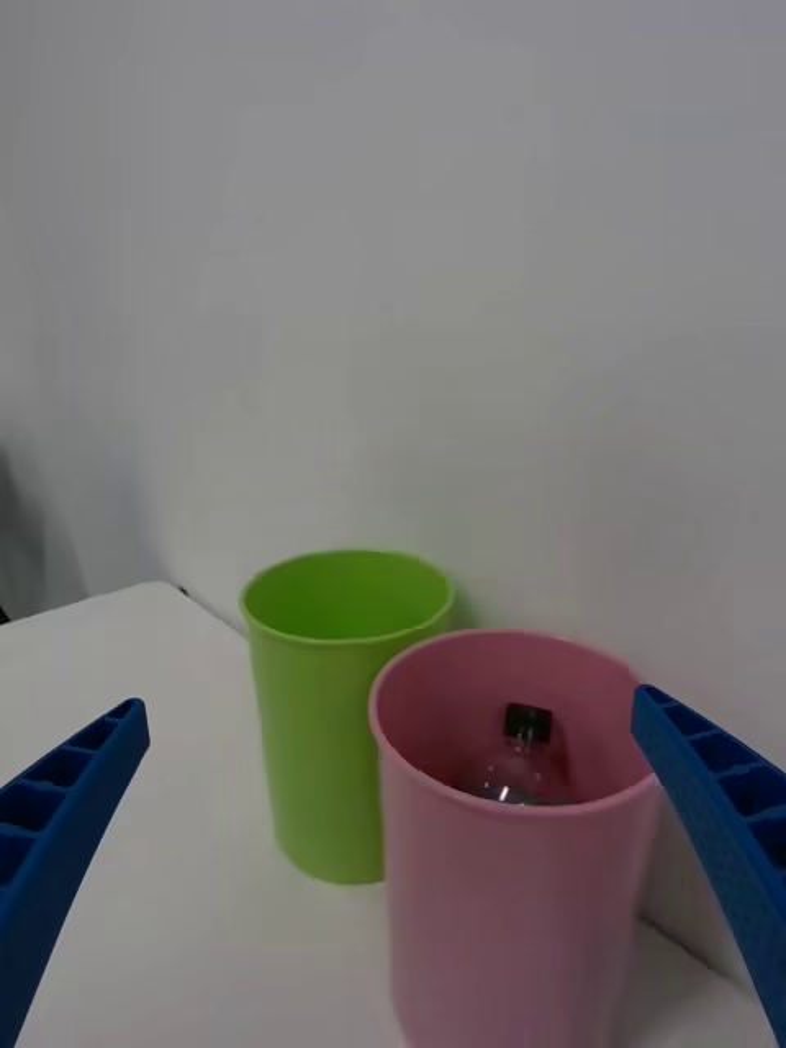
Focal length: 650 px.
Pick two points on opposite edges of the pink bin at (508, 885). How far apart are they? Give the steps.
Real size ≈ 13.9 cm
Opposite edges: (385, 839), (652, 839)
Apparent size = 652 − 385 = 267 px
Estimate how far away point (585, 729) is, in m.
0.420
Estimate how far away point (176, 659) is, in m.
0.823
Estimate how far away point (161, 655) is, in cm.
83.2
